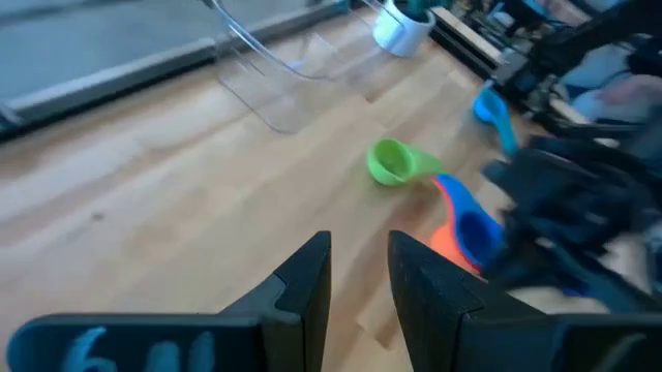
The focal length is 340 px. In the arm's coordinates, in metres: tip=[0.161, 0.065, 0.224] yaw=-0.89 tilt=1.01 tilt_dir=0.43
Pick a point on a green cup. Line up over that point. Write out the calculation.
Green cup: at (400, 163)
Spot straight below the gripper: (248, 358)
Error right in the picture ≈ 0.173 m
Error up in the picture ≈ 0.254 m
Picture right, in the arm's axes = (cos(yaw), sin(yaw)) = (cos(-0.89), sin(-0.89)) = (0.629, -0.777)
Picture up, in the arm's axes = (-sin(yaw), cos(yaw)) = (0.777, 0.629)
Move = error right · picture right + error up · picture up = 0.173 · (0.629, -0.777) + 0.254 · (0.777, 0.629) = (0.306, 0.025) m
Goal = tip + move = (0.161, 0.065) + (0.306, 0.025) = (0.467, 0.090) m
Distance to move = √(0.306² + 0.025²) = 0.307 m
Lined up before moving (within 0.02 m)? 0.307 ≥ 0.02, so no
